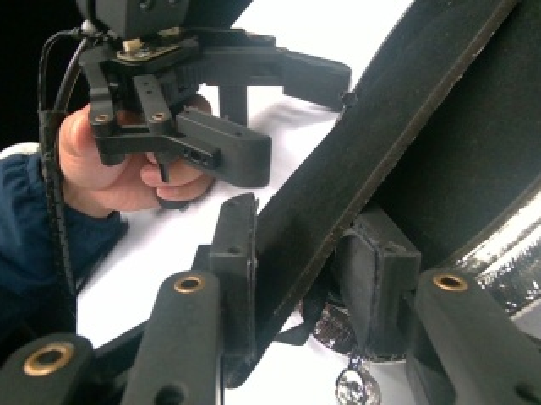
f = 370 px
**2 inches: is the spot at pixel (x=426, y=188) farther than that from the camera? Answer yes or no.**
Yes

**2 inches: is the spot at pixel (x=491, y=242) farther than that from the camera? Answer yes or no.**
Yes

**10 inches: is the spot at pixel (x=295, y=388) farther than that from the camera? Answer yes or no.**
No

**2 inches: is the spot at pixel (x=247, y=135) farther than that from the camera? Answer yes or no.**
Yes

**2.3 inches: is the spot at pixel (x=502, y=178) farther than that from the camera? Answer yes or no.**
Yes

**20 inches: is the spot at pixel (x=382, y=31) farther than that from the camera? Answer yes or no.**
No

